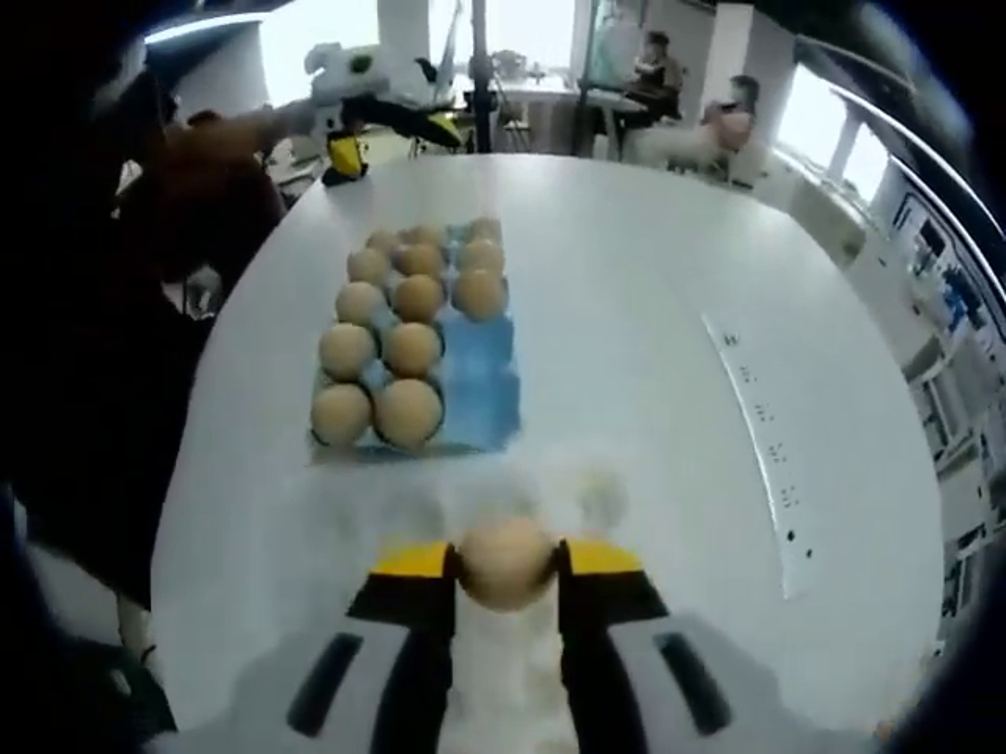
1. Can I get the width of the tan egg at (411, 409)?
about 1.6 in
2. How far from the camera would you say the blue egg tray at (477, 380) is?
about 8.6 in
